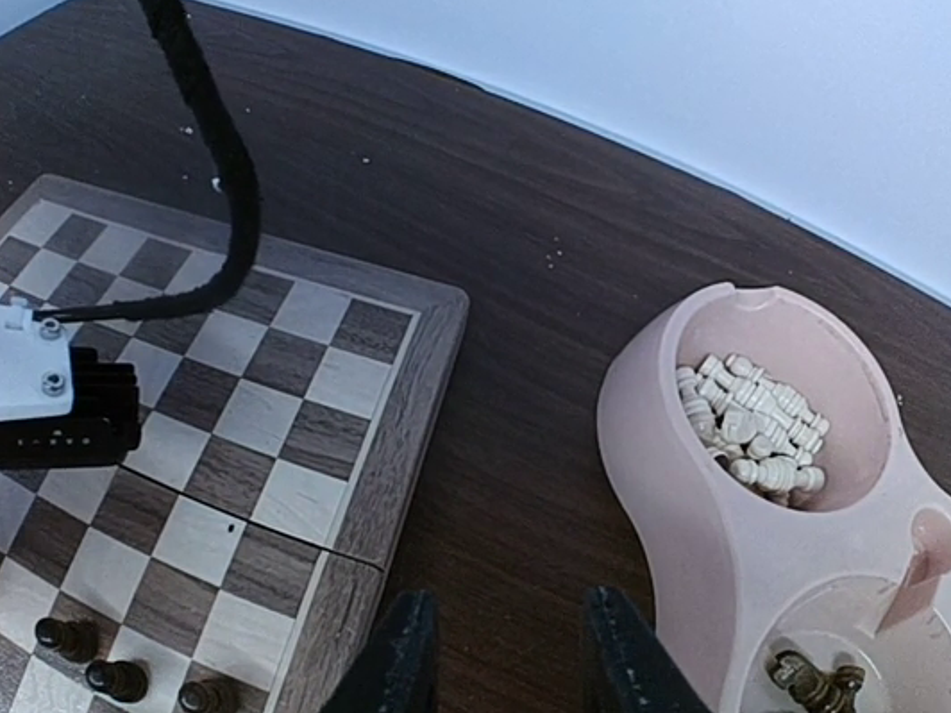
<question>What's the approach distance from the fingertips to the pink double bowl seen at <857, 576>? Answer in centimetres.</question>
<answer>7.5 cm along the approach axis.</answer>
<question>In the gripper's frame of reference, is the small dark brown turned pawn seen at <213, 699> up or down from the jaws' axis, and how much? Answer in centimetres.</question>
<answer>You'd move 9.8 cm down.</answer>
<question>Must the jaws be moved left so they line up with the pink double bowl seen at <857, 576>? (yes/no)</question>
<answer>No</answer>
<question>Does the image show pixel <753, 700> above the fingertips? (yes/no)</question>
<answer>No.</answer>
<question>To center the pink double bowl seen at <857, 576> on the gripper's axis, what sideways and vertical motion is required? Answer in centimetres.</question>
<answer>It's 14.3 cm right and 10.0 cm down.</answer>
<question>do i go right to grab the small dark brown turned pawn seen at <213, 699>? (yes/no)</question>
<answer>No</answer>
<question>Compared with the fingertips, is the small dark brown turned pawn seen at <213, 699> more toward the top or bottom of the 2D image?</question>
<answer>The small dark brown turned pawn seen at <213, 699> is closer to the bottom edge than the fingertips.</answer>
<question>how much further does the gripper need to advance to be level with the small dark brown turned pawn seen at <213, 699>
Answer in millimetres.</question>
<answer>About 24 mm along the axis.</answer>
